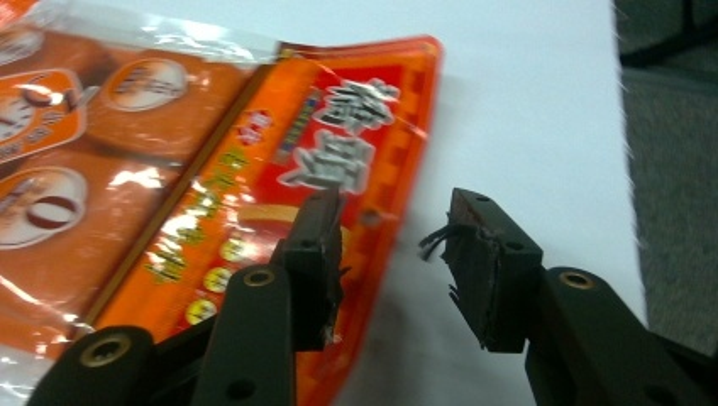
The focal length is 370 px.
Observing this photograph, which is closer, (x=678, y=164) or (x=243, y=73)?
(x=243, y=73)

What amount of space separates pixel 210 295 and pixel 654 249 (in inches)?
41.25

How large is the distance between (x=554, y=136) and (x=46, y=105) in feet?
0.78

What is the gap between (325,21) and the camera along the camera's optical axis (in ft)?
0.74

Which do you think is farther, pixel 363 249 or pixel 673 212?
pixel 673 212

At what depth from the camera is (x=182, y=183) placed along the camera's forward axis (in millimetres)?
149

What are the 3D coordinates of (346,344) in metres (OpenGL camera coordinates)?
(-0.004, -0.047, -0.122)

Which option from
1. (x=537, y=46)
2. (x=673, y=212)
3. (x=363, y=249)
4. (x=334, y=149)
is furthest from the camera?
(x=673, y=212)

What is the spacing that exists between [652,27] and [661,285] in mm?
901

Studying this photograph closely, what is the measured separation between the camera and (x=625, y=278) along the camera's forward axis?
138mm

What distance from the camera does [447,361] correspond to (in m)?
0.12

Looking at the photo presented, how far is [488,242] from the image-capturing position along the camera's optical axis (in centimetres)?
7.7

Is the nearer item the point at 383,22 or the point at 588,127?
the point at 588,127

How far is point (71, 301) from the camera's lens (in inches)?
4.81

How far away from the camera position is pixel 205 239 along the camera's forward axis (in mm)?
139

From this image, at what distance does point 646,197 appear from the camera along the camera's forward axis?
92.8 centimetres

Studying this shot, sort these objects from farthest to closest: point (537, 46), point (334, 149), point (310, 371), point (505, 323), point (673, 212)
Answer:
1. point (673, 212)
2. point (537, 46)
3. point (334, 149)
4. point (310, 371)
5. point (505, 323)

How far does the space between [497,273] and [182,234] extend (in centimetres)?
11.5

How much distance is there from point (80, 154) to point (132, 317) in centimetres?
7.7

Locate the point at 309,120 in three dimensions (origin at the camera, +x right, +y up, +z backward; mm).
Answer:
(-24, 39, -177)

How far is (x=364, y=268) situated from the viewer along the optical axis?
0.14 m

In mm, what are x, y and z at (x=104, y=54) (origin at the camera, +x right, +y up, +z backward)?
(-132, 77, -190)

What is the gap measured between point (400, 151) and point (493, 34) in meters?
0.11
